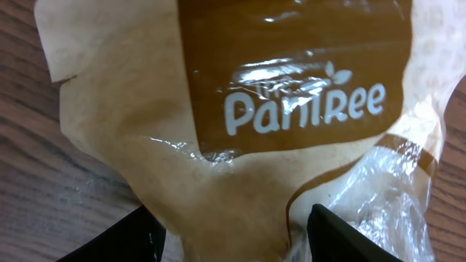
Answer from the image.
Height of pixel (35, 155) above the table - 0.0 centimetres
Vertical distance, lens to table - 9.1 centimetres
